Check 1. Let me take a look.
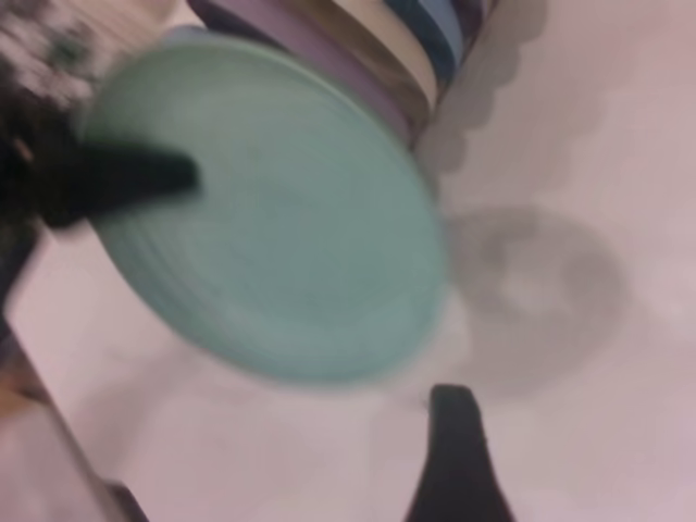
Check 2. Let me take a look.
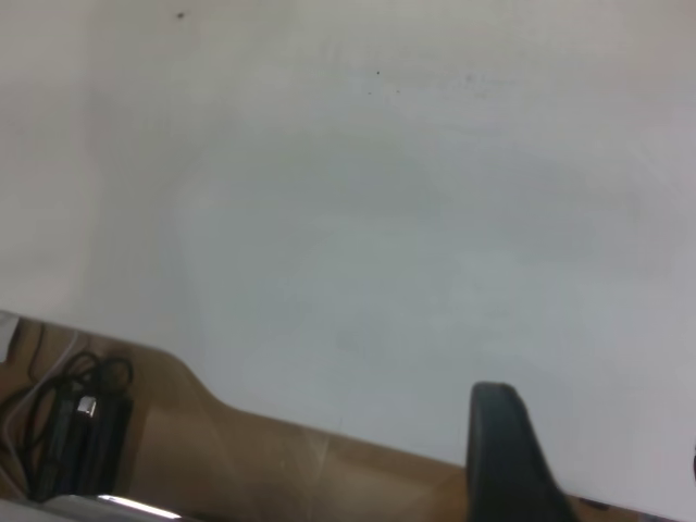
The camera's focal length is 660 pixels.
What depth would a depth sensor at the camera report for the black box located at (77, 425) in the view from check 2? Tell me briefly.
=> 127.0cm from the camera.
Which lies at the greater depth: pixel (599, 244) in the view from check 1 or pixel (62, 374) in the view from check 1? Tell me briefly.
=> Farther: pixel (62, 374) in the view from check 1
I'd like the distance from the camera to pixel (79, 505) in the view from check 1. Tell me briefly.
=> Looks like 65.4cm.
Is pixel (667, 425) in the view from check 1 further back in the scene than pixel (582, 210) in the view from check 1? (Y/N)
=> N
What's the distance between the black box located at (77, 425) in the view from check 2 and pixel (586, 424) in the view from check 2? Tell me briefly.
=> Just about 110.9cm.
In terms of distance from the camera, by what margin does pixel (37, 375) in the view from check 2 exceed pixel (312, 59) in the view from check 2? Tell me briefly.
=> Pixel (37, 375) in the view from check 2 sits 88.0cm further back.
